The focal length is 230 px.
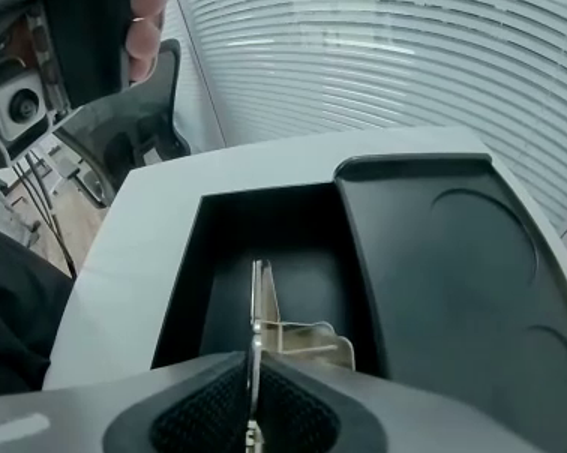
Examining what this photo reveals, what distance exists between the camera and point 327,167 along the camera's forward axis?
288 mm

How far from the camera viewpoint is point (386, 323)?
10.4 cm

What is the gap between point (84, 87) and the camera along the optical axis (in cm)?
8.2

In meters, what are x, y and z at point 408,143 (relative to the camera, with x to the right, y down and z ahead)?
(0.186, -0.123, 0.313)

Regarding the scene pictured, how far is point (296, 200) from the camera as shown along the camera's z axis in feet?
0.635

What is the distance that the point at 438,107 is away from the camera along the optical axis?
383mm

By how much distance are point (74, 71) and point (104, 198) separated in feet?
3.695

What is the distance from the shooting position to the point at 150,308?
0.602 feet

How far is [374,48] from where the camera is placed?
38.2 centimetres

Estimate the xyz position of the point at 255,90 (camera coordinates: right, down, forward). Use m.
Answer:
(-0.077, -0.423, 0.648)

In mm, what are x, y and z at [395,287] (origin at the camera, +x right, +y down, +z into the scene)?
(60, 32, 114)

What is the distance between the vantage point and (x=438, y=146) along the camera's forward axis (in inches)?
12.03

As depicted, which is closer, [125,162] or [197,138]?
[125,162]

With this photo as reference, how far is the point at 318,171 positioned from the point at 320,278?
0.476 feet

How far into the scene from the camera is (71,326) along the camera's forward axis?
170mm

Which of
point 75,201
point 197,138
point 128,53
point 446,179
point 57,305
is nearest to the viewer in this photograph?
point 128,53

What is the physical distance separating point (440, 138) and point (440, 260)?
0.299 m

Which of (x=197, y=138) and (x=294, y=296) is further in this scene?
(x=197, y=138)

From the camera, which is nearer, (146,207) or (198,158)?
(146,207)

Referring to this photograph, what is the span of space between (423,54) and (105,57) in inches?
19.27

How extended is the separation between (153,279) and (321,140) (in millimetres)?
295

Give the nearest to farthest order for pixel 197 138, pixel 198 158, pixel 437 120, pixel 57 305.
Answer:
pixel 57 305 < pixel 198 158 < pixel 437 120 < pixel 197 138

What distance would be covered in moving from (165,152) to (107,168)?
265 mm
